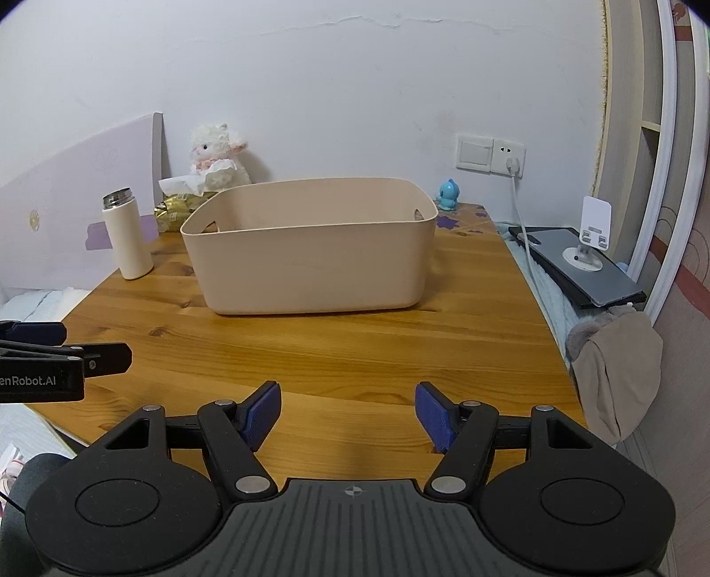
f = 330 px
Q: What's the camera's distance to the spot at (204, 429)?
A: about 7.7 cm
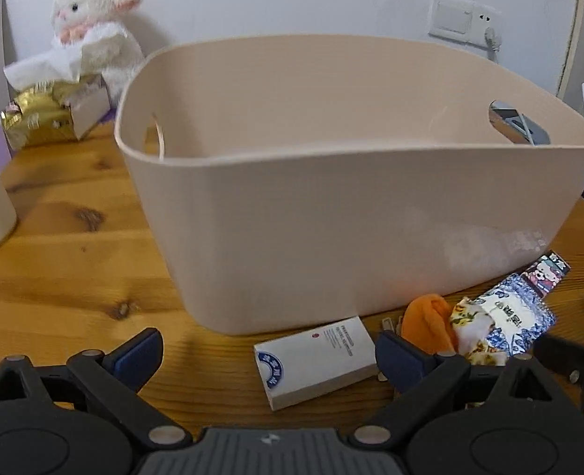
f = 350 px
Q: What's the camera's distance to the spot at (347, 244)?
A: about 13.4 cm
